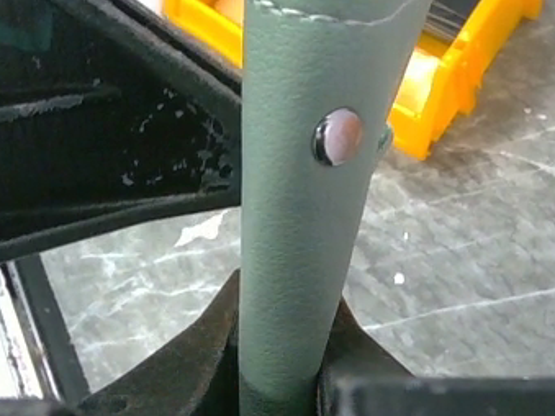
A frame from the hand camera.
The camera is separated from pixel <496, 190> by 0.42 m.
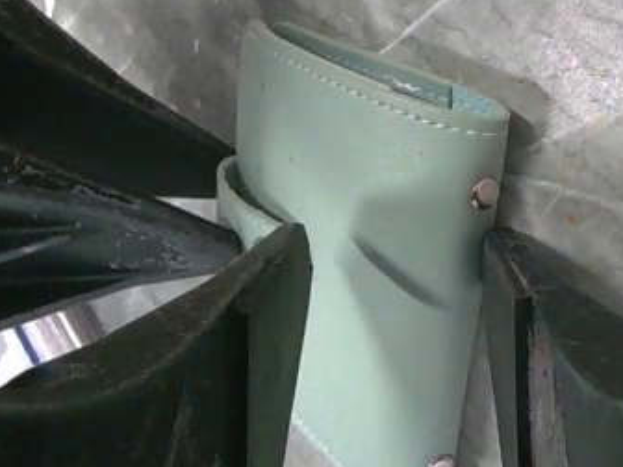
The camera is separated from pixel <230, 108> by 0.21 m.
